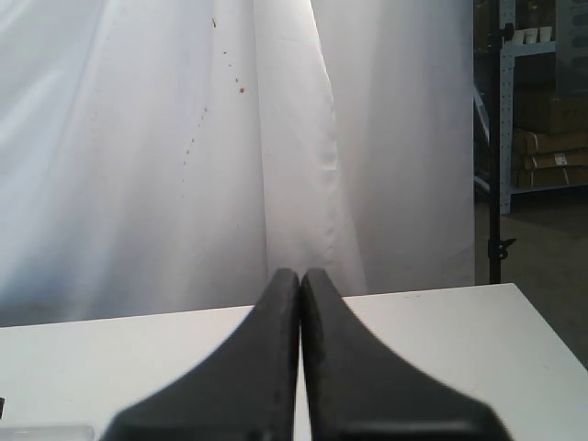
Estimate the distance between the camera and the surface at <530, 273>. No need to be exact. Spell it out.

Two hundred sixteen centimetres.

Estimate the distance between the camera and the surface at <560, 177>. No need to be exact. Spell it out.

Two hundred eighty-five centimetres.

Estimate the distance between the camera and the surface at <554, 398>. No need to be exact. Spell it out.

Forty-seven centimetres.

Estimate the distance between the camera and the surface at <518, 141>. No need to be exact. Spell it out.

Two hundred eighty-five centimetres.

Estimate the distance between the camera and the surface at <228, 328>. No need to be exact. Spell it out.

Sixty-six centimetres.

Estimate the distance between the camera and the surface at <298, 80>. No need to be exact. Spell it out.

Seventy-six centimetres.

